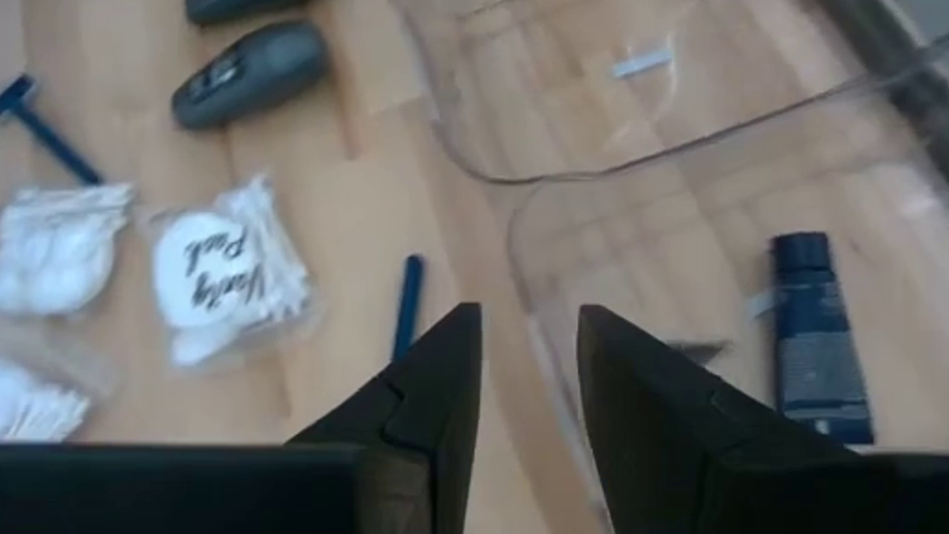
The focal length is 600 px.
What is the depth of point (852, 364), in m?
0.286
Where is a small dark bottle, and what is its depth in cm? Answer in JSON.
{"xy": [818, 374], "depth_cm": 28.8}
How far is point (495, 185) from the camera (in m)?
0.361
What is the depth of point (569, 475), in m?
0.303
